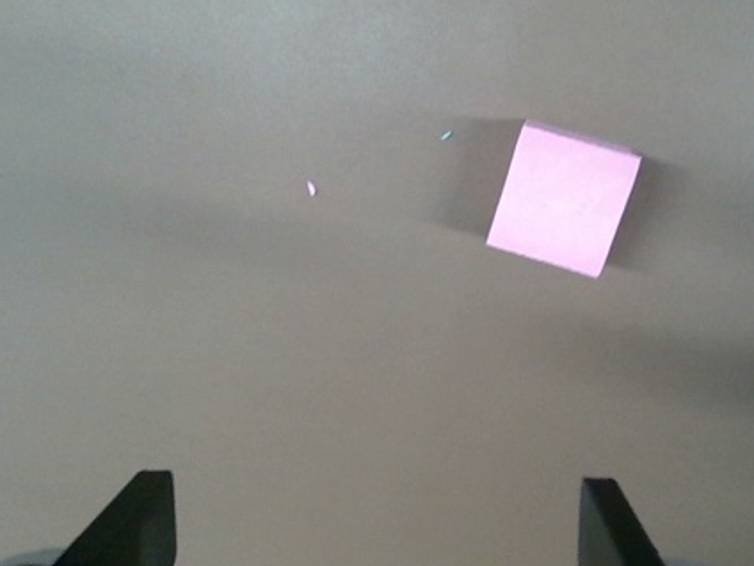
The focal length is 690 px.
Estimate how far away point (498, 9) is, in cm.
38.5
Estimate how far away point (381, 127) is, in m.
0.41
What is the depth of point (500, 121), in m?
0.40
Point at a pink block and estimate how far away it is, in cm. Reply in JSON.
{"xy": [568, 185], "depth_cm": 34.1}
